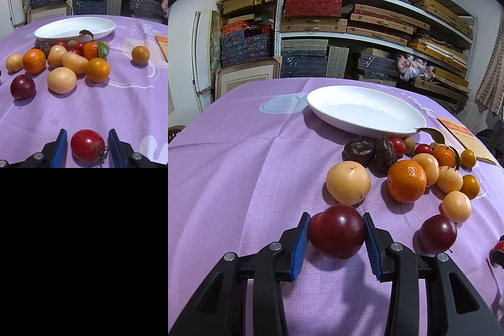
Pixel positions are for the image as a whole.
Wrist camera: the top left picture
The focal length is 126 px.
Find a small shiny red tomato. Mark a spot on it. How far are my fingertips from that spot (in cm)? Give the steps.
Where the fingertips would meet: at (87, 136), depth ≈ 12.9 cm
Small shiny red tomato: at (87, 145), depth ≈ 10.5 cm
Forward = object depth − fingertip depth = 10.5 − 12.9 = -2.4 cm
Right of the fingertips ≈ 0.0 cm
Down from the fingertips ≈ 0.2 cm
Distance = √(forward² + right² + down²) = √((-2.4)² + 0.0² + 0.2²) = 2.4 cm
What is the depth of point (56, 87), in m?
0.172
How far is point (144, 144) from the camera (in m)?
0.123
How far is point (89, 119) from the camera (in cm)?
15.2
